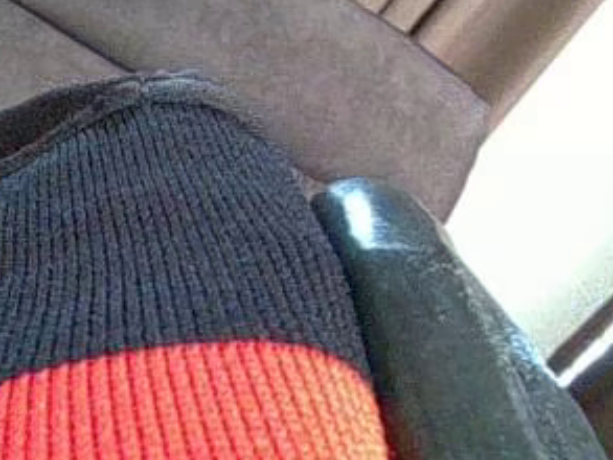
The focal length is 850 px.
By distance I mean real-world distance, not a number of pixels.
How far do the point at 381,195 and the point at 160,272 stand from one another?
0.028m

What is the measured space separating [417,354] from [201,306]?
1.6 centimetres

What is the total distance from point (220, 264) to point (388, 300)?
14mm

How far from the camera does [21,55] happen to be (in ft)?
2.886

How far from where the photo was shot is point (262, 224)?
0.072m

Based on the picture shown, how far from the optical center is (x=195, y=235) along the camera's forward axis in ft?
0.226

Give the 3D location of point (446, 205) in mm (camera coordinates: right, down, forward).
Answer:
(188, -33, 1211)

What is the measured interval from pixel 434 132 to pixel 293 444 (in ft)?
3.720

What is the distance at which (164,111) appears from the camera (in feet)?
0.293

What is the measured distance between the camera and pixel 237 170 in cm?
8.0

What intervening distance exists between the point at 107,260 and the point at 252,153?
22 mm

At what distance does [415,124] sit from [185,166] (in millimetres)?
1085

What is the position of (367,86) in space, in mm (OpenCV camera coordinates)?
(73, -180, 1089)

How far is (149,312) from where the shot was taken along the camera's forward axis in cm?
6.2

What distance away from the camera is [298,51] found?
1026 mm

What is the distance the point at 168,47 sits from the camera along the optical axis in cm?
95.1

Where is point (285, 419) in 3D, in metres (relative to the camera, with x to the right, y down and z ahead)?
(-0.001, 0.013, 0.057)

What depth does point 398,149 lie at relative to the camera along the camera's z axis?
1.135 m
